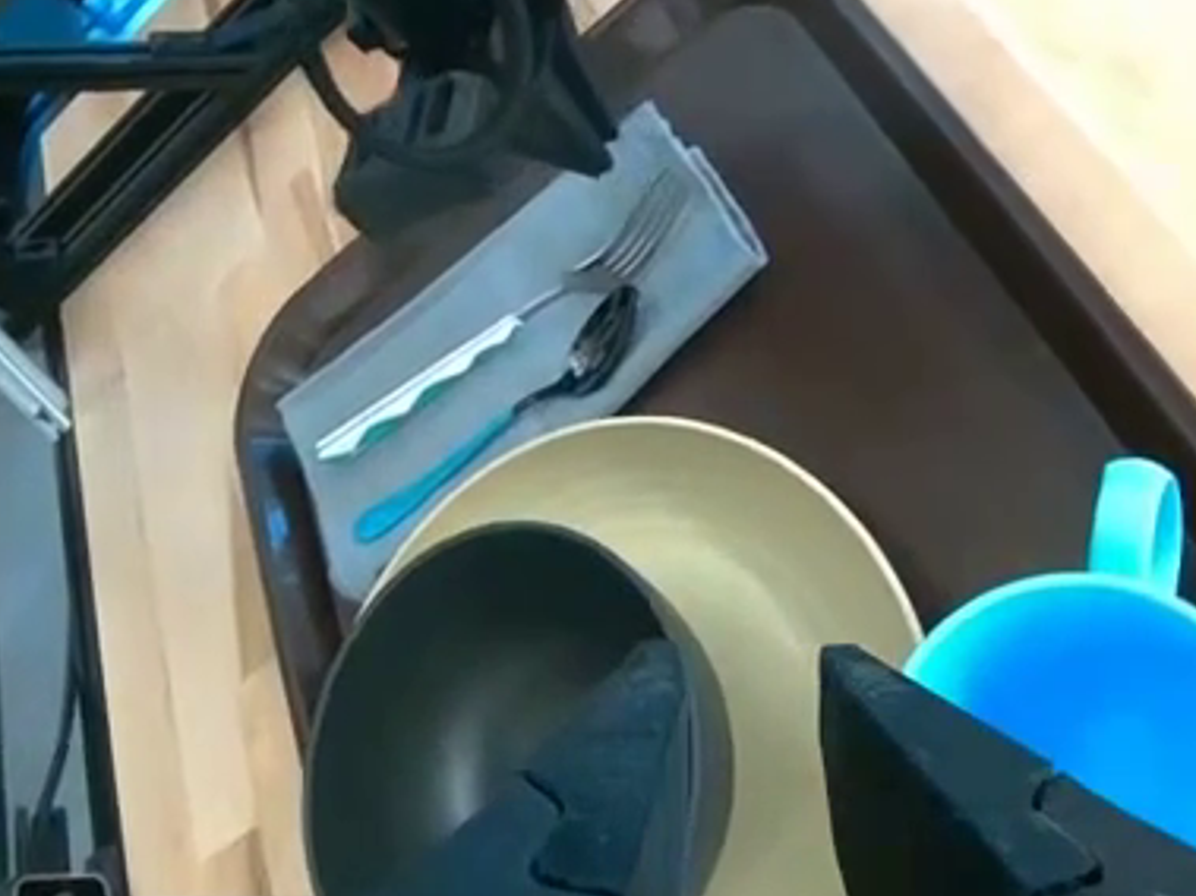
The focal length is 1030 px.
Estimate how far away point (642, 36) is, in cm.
46.5
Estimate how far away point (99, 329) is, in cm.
67.1
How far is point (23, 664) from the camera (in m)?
2.20
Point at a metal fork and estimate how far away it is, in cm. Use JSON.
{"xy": [626, 244], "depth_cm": 43.8}
